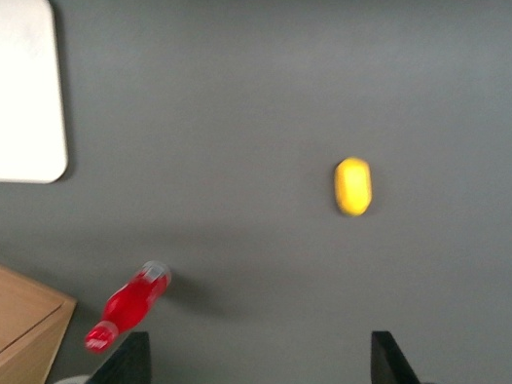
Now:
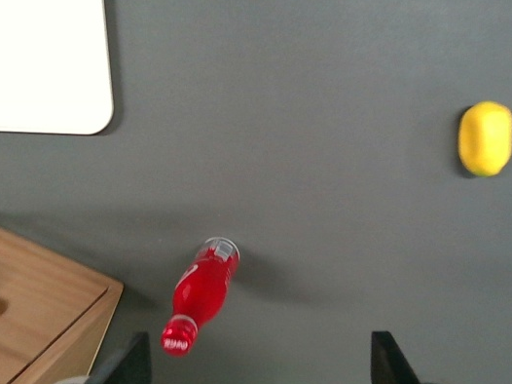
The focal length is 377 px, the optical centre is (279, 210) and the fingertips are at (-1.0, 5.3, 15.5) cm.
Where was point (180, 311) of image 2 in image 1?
[106, 318]
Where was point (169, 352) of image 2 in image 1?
[90, 350]
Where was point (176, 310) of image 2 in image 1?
[103, 317]
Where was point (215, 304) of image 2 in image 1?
[139, 314]
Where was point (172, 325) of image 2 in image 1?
[96, 328]
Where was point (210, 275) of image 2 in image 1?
[138, 290]
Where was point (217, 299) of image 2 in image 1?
[139, 310]
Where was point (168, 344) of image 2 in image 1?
[90, 344]
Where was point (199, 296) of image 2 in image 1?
[124, 307]
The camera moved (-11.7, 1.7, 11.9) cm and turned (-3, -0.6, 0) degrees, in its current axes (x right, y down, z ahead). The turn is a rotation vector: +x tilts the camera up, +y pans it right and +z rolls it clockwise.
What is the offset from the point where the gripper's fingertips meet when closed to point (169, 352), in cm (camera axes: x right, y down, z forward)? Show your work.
Match in image 1: (90, 350)
Lens distortion: small
With the camera's turn undone = (90, 350) rotated by (3, 0.6, 0) degrees = (98, 327)
Disparity in x = 98 - 169 = -71 px
Pixels from centre = 98 - 279 = -181 px
Depth = (focal length * move right - pixels from centre * move ahead) / disparity = (377 * (-11.7) - (-181) * 11.9) / (-71) = (-4410.9 - (-2153.9)) / (-71) = -2257 / (-71) = 31.8 cm
Right of the camera ≈ -9.4 cm
Down from the camera ≈ 12.1 cm
Offset = (right, down, depth) - fingertips = (-9.4, 12.1, 31.8) - (-1.0, 5.3, 15.5) = (-8.4, 6.8, 16.3) cm
Between the fingers? no
